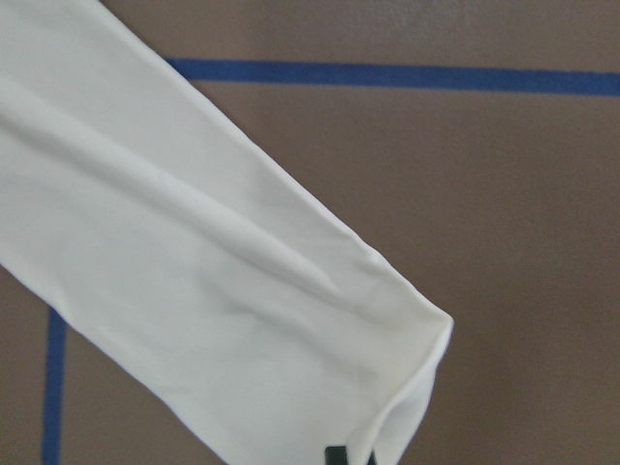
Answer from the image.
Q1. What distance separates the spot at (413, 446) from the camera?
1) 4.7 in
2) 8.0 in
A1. 2)

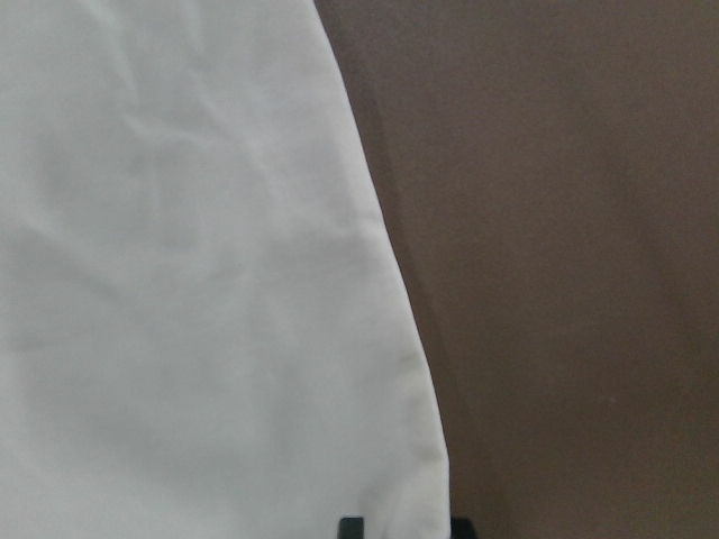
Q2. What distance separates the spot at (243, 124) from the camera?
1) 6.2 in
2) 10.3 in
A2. 1)

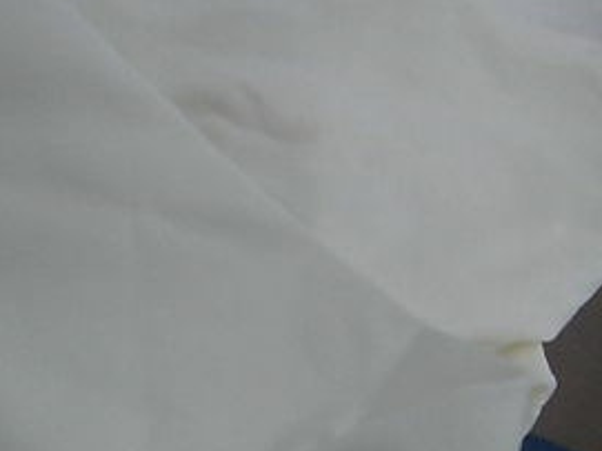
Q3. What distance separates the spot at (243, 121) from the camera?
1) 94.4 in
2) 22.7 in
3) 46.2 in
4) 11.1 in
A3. 4)

